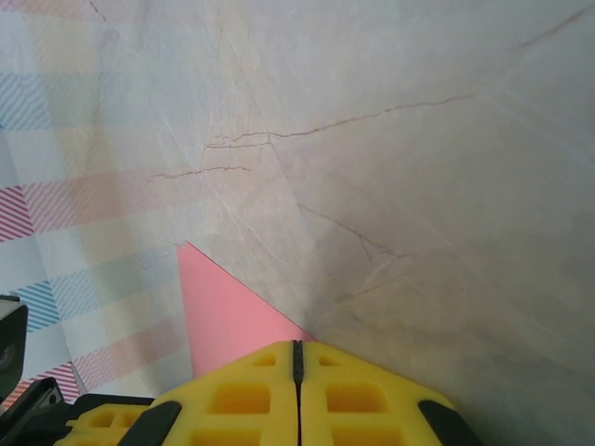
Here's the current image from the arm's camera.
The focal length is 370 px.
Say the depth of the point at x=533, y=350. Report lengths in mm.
It's roughly 52 millimeters from the lens.
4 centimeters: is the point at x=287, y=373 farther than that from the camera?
Yes.
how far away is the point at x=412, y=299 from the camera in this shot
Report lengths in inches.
2.6 inches.
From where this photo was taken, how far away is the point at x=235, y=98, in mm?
About 90 millimeters from the camera.
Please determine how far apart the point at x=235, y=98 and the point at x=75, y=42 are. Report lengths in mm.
Just about 133 millimeters.
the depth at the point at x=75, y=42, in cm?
Maybe 17.2 centimeters.
